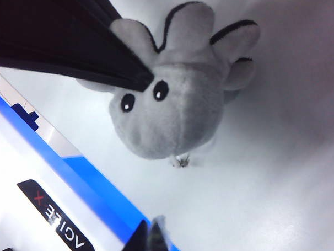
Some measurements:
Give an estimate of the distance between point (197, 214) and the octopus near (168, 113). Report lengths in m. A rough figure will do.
I'd say 0.12 m.
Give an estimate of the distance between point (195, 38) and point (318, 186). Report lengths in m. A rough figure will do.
I'd say 0.12 m.
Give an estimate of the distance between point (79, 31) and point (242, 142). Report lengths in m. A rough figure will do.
I'd say 0.13 m.
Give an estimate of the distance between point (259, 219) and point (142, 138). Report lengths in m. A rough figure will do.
I'd say 0.11 m.
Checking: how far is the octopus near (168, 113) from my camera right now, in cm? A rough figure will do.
About 11 cm.
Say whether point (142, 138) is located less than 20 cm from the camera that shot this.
Yep.
